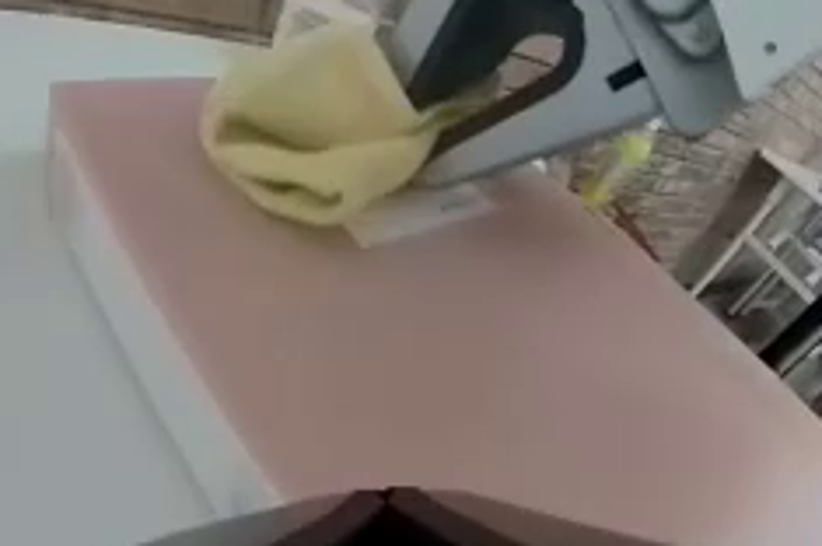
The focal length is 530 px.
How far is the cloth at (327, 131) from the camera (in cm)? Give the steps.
Real span ~ 7.2 cm
Edges: (249, 49), (389, 196)
Span in pixels = sqrt((389 - 249)**2 + (196 - 49)**2) = 203 px
Distance from the camera = focal length * real span / span in pixels = 530 * 7.2 / 203 = 18.8 cm
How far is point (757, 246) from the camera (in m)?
1.558
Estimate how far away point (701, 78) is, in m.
0.156
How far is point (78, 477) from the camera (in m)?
0.141
